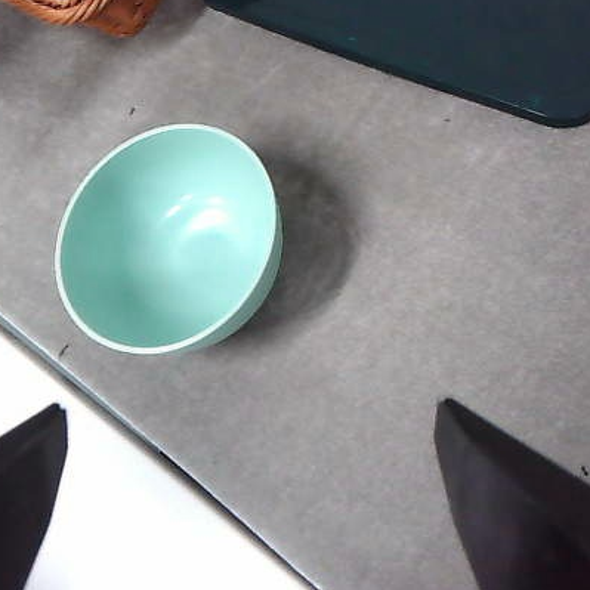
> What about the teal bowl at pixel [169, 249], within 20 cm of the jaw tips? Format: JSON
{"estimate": false}
